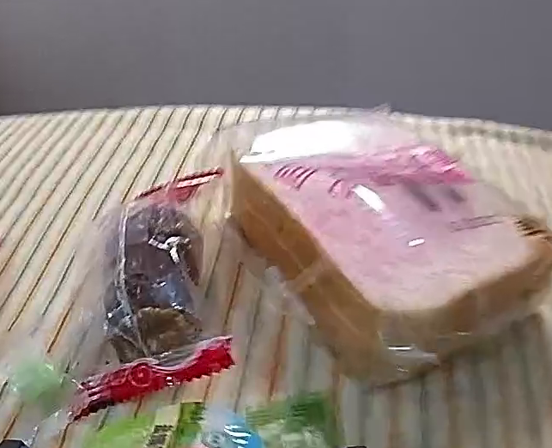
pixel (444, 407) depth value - 14.3cm.
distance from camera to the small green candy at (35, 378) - 13.6cm.
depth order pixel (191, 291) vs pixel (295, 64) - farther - Pixel (295, 64).
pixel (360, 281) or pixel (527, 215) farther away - Pixel (527, 215).
